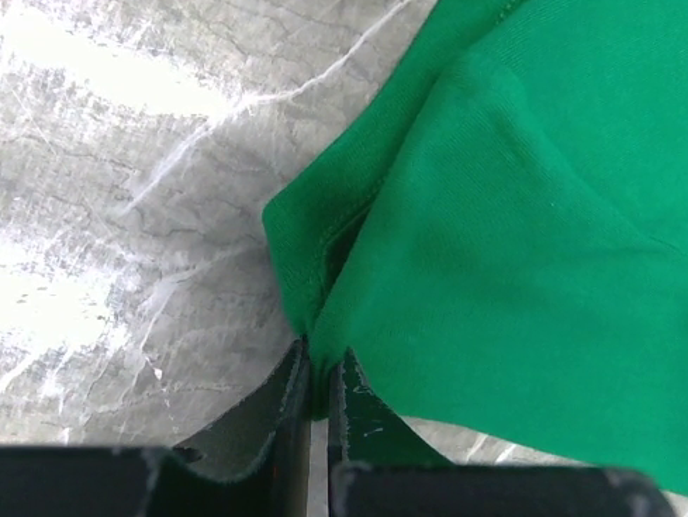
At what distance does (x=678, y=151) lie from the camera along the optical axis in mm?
181

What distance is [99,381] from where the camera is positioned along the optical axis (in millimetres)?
144

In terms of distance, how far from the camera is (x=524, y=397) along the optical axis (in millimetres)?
180

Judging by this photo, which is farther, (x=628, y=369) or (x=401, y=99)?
(x=628, y=369)

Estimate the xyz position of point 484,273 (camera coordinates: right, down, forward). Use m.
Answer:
(0.042, 0.005, 0.166)

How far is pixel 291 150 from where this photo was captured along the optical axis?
0.487ft

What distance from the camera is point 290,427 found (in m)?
0.09

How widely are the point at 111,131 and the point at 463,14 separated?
0.10m

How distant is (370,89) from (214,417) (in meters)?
0.10

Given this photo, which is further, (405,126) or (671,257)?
(671,257)

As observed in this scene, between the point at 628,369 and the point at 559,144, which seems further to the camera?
the point at 628,369

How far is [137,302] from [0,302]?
0.105 feet

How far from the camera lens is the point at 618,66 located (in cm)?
16.9

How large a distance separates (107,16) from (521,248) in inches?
4.98

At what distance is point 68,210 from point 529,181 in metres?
0.13

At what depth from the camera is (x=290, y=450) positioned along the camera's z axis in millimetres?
77

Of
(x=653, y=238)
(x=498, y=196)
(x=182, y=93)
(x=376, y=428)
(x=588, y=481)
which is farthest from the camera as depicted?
(x=653, y=238)

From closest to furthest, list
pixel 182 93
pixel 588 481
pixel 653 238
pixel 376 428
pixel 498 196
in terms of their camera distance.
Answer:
pixel 588 481 → pixel 376 428 → pixel 182 93 → pixel 498 196 → pixel 653 238

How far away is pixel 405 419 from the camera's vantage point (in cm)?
17.2

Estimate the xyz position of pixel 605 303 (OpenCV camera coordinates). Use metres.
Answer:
(0.087, 0.015, 0.181)

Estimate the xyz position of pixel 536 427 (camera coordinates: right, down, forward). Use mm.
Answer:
(66, 57, 183)

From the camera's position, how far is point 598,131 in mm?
171

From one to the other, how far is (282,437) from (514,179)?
0.361 feet
